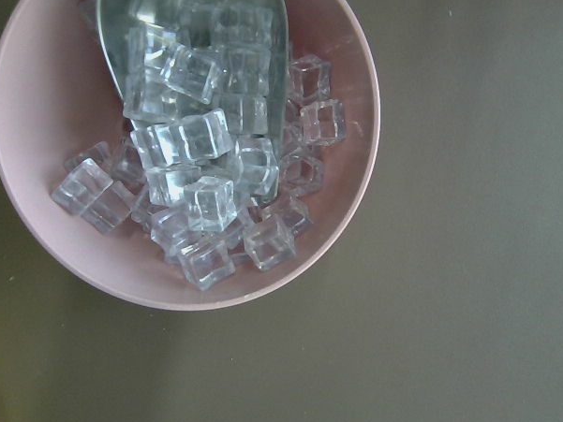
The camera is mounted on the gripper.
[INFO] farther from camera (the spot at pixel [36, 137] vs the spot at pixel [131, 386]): spot at pixel [131, 386]
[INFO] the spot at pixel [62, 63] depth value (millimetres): 249
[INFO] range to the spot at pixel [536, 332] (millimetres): 328
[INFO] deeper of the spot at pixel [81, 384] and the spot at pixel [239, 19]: spot at pixel [81, 384]
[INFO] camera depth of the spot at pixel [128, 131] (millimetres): 292
